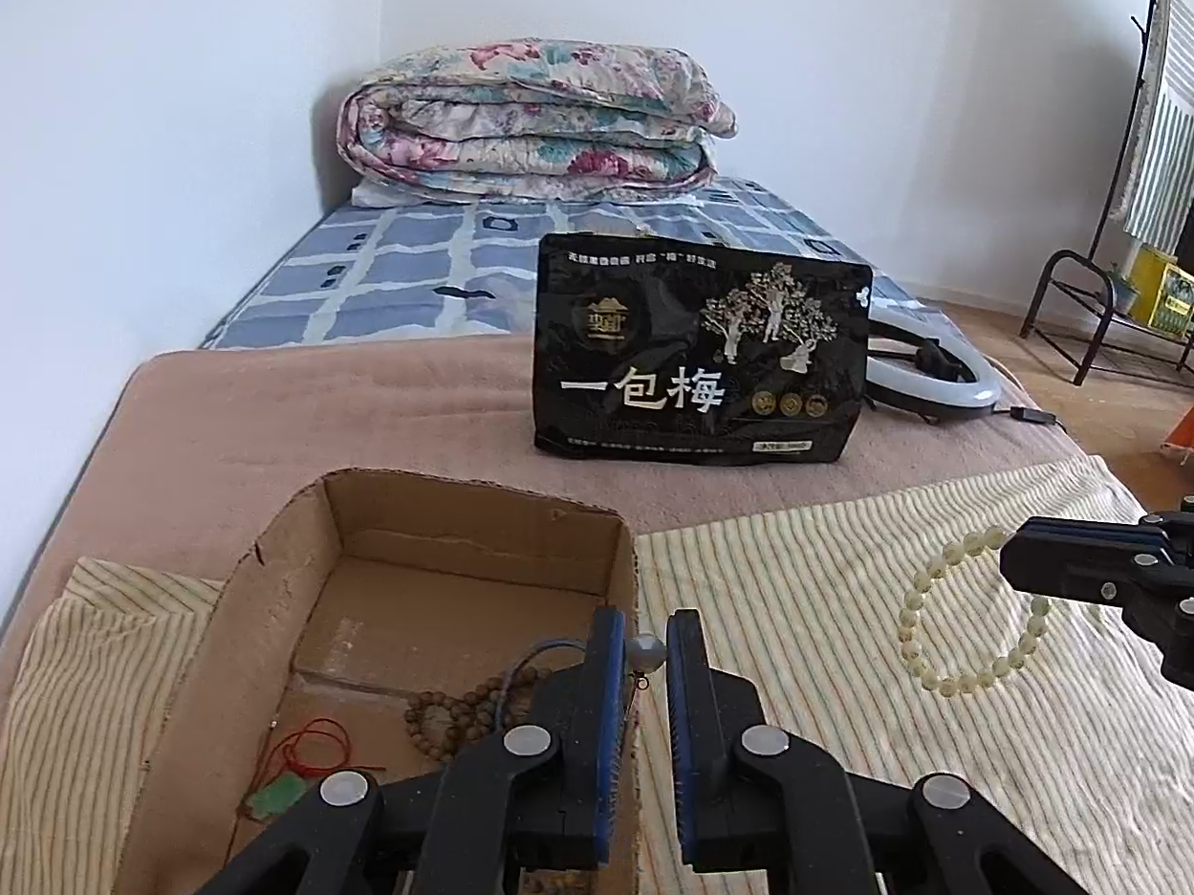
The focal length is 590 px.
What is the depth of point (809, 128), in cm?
142.9
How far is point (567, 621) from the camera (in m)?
0.292
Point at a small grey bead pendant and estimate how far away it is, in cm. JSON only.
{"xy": [646, 653], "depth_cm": 11.8}
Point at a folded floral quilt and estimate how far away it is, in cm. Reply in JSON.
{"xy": [534, 122], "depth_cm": 91.8}
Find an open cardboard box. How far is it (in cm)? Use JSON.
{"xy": [467, 503], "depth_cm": 28.1}
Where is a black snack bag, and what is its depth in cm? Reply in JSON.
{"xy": [700, 365], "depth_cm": 39.3}
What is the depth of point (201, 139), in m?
0.445
